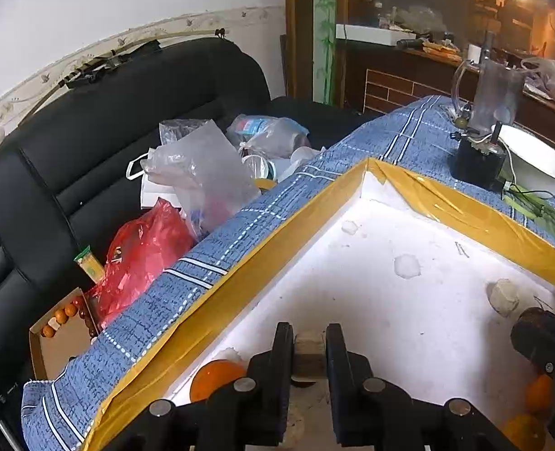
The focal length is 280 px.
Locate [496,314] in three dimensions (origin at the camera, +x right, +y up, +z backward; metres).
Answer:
(0.160, -0.062, -0.152)

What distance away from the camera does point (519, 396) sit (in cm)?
10.4

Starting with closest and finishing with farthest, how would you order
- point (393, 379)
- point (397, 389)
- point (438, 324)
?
point (397, 389), point (393, 379), point (438, 324)

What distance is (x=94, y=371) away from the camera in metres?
0.139

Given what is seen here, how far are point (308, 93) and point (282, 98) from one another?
0.689 ft

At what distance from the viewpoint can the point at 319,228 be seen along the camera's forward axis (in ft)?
0.689

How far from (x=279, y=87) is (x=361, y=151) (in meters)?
1.217

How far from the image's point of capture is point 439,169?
0.285 m

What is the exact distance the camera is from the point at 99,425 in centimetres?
8.5

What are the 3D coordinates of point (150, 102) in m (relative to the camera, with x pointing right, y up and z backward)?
(-0.389, 0.378, -0.731)

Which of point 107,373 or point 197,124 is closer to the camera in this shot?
point 107,373

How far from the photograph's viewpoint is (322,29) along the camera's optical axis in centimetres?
103.5

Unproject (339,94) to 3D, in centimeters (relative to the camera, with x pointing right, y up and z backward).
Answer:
(24.2, 55.4, -106.1)

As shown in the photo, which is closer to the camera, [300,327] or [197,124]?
[300,327]

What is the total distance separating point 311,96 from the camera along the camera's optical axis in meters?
1.290

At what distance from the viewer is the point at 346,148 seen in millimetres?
319

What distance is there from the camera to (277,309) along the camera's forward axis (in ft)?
0.571

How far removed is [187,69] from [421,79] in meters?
0.758

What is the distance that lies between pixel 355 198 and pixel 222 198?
34.7 centimetres

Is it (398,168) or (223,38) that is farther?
(223,38)

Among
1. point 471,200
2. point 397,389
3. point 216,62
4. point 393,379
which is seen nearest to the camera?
point 397,389

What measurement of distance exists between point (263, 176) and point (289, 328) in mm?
642

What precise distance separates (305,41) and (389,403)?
1350 millimetres
